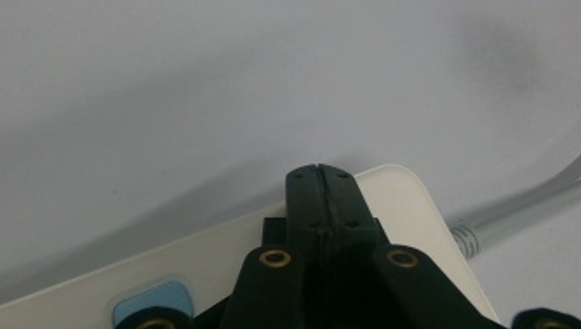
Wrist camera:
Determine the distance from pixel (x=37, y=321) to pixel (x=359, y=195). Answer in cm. It comes to 8.1cm.
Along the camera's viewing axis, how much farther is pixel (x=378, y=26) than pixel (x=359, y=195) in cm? Pixel (x=378, y=26) is farther by 10.1cm.
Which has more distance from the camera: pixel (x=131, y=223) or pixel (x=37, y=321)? Pixel (x=131, y=223) is further away.
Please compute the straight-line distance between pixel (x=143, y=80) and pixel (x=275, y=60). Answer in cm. Estimated: 5.7cm.
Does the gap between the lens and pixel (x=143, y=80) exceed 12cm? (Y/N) Y.
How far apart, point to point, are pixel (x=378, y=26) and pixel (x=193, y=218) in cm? Straight line: 13.3cm.
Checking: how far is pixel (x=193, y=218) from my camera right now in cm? Estimated at 13.3cm.
